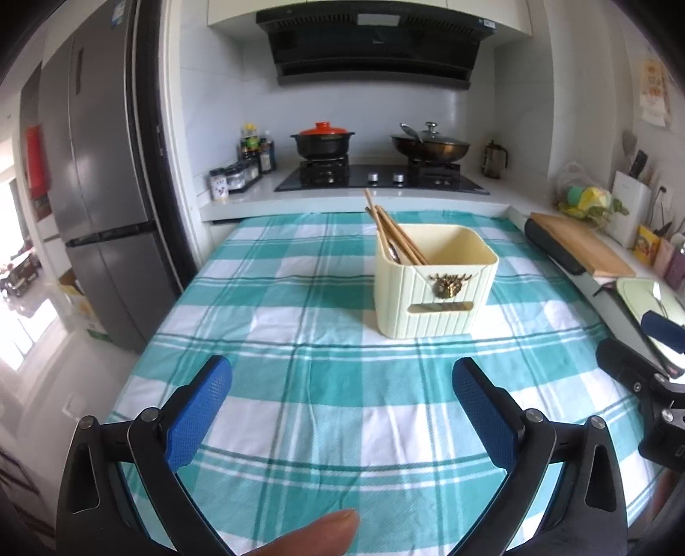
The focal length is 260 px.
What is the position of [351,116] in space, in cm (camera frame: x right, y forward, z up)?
(5.3, 108.1, 79.1)

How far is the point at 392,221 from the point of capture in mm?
398

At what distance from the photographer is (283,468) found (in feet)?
0.729

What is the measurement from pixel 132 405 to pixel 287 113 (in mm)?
1285

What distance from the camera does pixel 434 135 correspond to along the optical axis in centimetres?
85.9

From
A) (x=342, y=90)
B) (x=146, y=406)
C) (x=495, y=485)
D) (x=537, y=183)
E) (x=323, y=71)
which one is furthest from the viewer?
(x=342, y=90)

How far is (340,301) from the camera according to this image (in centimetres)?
44.6

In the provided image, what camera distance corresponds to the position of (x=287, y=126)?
3.639ft

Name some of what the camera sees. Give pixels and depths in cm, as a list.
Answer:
- table (300, 299): 45.5 cm
- cream holder (435, 285): 31.3 cm
- wooden chopsticks (391, 232): 38.6 cm

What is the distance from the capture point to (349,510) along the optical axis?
0.600 ft

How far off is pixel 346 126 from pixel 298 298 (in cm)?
102.0

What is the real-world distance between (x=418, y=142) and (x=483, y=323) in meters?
0.689

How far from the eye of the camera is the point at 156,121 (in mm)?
529

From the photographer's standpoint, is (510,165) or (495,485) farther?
(510,165)

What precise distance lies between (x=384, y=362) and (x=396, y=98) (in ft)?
3.958

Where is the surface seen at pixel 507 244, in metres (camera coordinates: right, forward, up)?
(0.447, 0.603, 0.104)

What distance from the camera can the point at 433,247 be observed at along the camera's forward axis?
41.7 cm

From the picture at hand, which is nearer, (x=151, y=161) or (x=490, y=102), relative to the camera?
(x=151, y=161)
